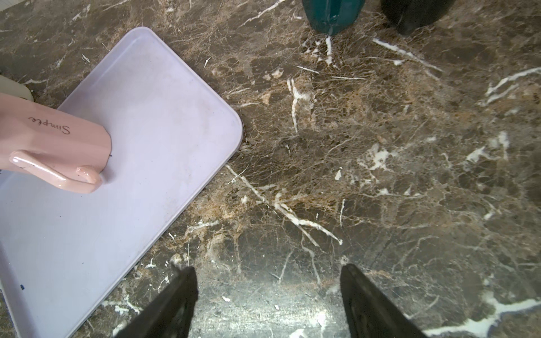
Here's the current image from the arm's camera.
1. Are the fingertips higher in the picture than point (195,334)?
Yes.
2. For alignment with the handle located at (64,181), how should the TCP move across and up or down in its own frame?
Left: 24.9 cm; down: 3.0 cm.
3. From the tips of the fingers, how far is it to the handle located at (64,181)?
28.7 cm.
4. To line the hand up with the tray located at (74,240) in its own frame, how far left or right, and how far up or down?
Left: 27.0 cm; down: 11.4 cm.
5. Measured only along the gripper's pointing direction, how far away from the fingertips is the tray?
13.2 cm.
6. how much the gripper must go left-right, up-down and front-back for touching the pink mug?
Left: 25.1 cm; up: 0.9 cm; forward: 14.9 cm.
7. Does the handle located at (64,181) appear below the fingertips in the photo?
No.
